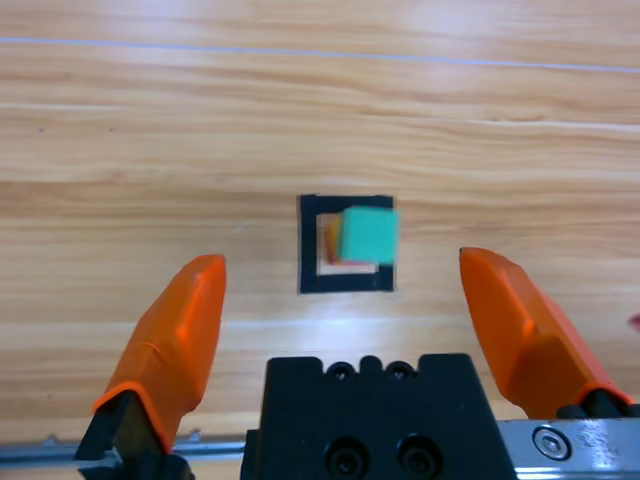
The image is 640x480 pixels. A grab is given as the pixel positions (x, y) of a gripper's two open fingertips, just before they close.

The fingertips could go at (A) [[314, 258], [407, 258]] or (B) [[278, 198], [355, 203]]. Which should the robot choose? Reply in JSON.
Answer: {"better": "A", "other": "finger_hits_object"}

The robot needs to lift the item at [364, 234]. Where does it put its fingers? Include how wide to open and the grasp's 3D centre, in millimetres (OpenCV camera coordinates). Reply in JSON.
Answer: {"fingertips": [[325, 234], [400, 240]], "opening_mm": 70, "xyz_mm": [41, -5, 362]}

